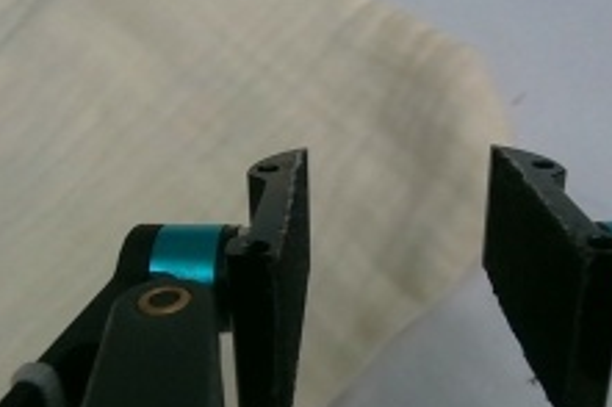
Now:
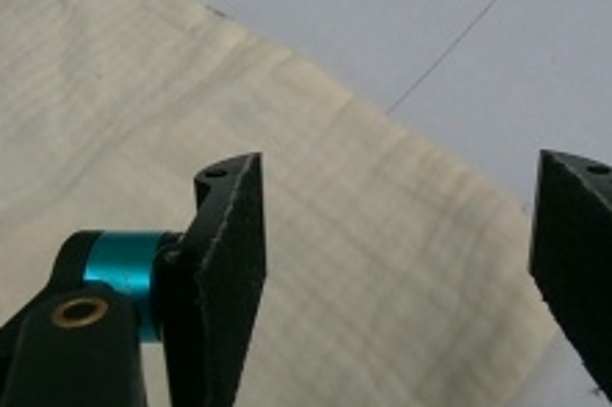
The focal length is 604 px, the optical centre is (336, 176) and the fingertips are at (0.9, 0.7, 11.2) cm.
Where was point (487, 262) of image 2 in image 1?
[446, 124]
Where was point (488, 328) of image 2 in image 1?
[446, 192]
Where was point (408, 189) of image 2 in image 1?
[368, 52]
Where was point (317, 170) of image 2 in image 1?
[274, 33]
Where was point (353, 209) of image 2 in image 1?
[312, 74]
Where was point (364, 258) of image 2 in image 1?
[324, 126]
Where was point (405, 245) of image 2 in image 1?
[365, 110]
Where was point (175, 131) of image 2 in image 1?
out of view
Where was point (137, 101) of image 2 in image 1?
out of view
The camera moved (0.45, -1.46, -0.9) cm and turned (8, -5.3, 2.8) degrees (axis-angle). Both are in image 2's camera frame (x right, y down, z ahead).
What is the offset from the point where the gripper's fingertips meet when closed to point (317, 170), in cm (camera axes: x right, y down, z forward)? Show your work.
Same point in image 1: (274, 33)
Lens distortion: small
Corrected for the turn = (274, 33) rotated by (-8, 5.3, -2.8) degrees = (326, 122)
Disparity in y = 122 - 170 = -48 px
Pixels from centre = 122 - 176 = -54 px
Depth = (focal length * move down - pixels from centre * move ahead) / disparity = (604 * (-1.46) - (-54) * (-0.9)) / (-48) = (-881.84 - 48.6) / (-48) = -930.44 / (-48) = 19.4 cm
Right of the camera = (x - centre x) * depth / focal length = (317 - 336) * 19.4 / 604 = -0.6 cm
Down from the camera = (y - centre y) * depth / focal length = (170 - 176) * 19.4 / 604 = -0.2 cm
Offset = (right, down, depth) - fingertips = (-0.6, -0.2, 19.4) - (0.9, 0.7, 11.2) = (-1.5, -0.9, 8.2) cm
Is that point where the fingertips would close? no
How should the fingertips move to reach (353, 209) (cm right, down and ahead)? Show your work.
Same point in image 1: (312, 74)
Lens distortion: small
Corrected for the turn = (312, 74) rotated by (-8, 5.3, -2.8) degrees = (365, 159)
Disparity in y = 159 - 209 = -50 px
Pixels from centre = 159 - 176 = -17 px
Depth = (focal length * move down - pixels from centre * move ahead) / disparity = (604 * (-1.46) - (-17) * (-0.9)) / (-50) = (-881.84 - 15.3) / (-50) = -897.14 / (-50) = 17.9 cm
Right of the camera = (x - centre x) * depth / focal length = (353 - 336) * 17.9 / 604 = 0.5 cm
Down from the camera = (y - centre y) * depth / focal length = (209 - 176) * 17.9 / 604 = 1.0 cm
Offset = (right, down, depth) - fingertips = (0.5, 1.0, 17.9) - (0.9, 0.7, 11.2) = (-0.4, 0.3, 6.7) cm
Is that point where the fingertips would close? no
